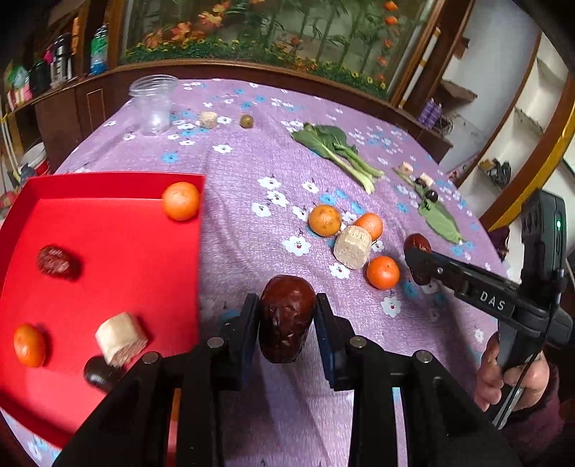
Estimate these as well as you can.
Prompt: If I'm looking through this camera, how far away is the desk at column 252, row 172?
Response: The desk at column 252, row 172 sits about 26.1 centimeters away.

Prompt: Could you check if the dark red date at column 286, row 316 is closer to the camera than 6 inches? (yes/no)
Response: Yes

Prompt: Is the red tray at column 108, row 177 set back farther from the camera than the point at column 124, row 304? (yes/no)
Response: Yes

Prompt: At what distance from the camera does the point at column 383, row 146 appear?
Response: Maybe 47.4 centimeters.

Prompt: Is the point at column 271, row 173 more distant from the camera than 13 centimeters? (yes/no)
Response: Yes

